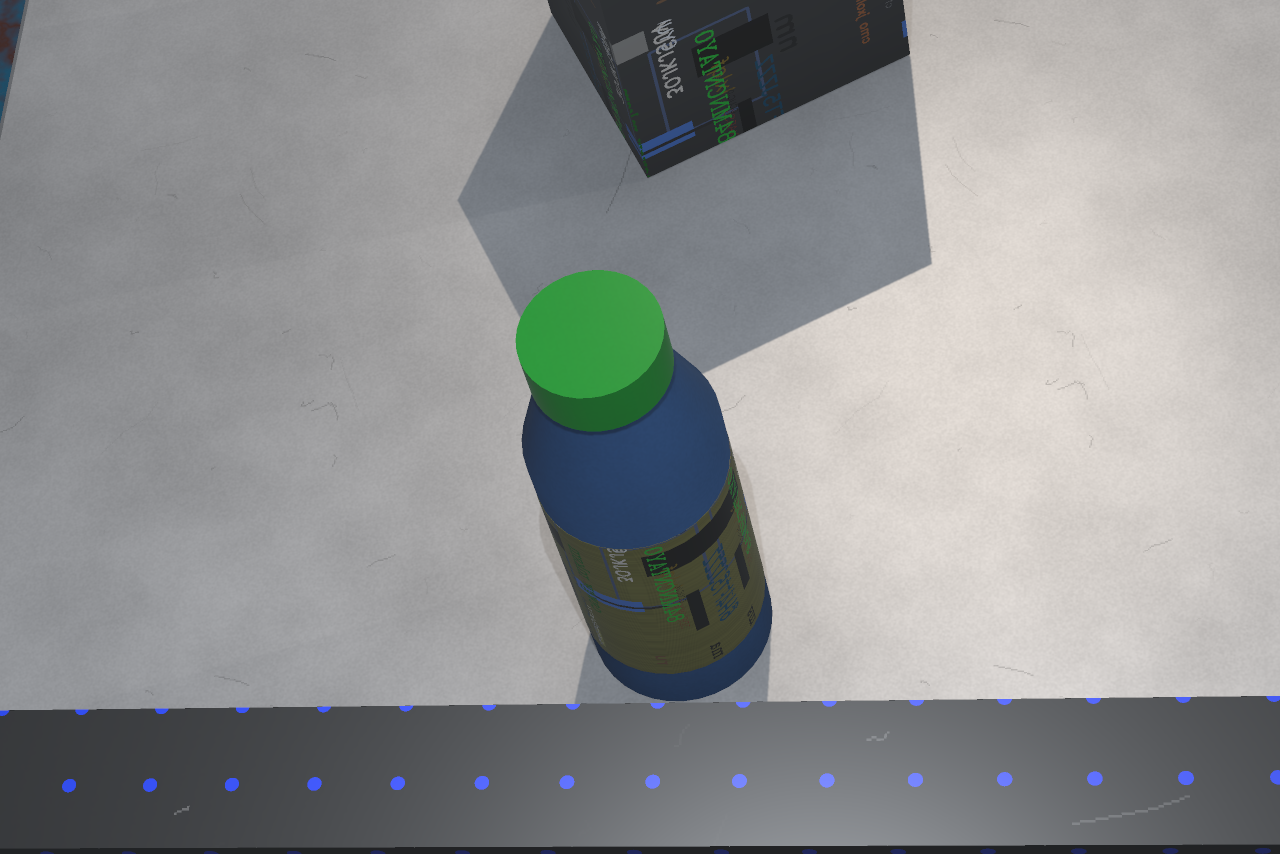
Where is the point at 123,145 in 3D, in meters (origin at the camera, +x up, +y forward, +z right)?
(0.076, 0.791, -0.139)

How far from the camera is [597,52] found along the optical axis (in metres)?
0.740

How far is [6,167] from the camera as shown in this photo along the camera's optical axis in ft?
2.605

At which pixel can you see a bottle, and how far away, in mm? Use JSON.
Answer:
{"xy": [640, 489], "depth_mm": 602}

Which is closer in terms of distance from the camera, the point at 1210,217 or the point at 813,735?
the point at 813,735

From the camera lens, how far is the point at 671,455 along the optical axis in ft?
1.971

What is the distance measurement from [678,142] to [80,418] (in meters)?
0.167

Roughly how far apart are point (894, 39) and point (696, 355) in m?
0.100

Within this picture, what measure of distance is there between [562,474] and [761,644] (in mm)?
99

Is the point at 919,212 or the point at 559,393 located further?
the point at 919,212

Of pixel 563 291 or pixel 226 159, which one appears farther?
pixel 226 159

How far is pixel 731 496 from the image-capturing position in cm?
62.9

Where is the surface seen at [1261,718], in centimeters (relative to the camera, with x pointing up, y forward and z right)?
(-3.7, 37.0, 7.8)

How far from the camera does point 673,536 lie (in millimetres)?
617

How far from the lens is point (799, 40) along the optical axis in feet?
2.428

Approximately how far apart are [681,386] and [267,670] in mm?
157

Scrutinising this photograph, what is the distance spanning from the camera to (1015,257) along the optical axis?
72.9 centimetres

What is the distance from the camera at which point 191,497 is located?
28.80 inches
